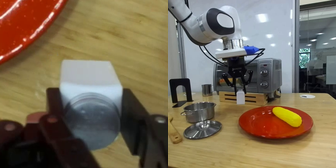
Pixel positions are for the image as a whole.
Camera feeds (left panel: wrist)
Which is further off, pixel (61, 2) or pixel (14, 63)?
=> pixel (14, 63)
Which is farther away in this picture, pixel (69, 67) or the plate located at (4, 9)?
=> The farther one is the plate located at (4, 9).
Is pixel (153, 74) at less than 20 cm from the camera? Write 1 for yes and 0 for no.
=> 0
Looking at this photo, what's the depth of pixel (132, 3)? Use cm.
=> It's about 24.8 cm away.
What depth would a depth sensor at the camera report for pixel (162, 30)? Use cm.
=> It's 25.8 cm away.
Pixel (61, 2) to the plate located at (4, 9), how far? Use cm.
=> That's roughly 5.1 cm.
